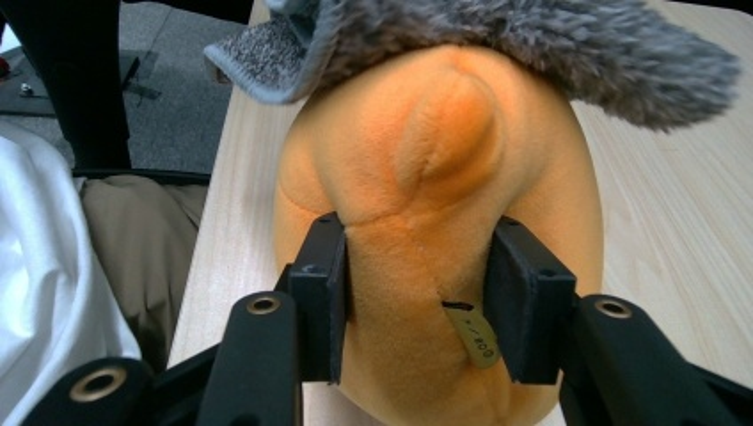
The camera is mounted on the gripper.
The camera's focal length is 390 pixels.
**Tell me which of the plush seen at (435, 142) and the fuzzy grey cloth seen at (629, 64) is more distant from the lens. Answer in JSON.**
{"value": "fuzzy grey cloth"}

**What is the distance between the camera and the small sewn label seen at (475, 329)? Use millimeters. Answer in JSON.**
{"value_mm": 87}

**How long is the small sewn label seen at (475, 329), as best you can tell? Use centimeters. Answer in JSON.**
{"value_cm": 1.7}

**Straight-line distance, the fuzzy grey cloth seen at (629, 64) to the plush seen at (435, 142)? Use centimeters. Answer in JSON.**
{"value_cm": 6.4}

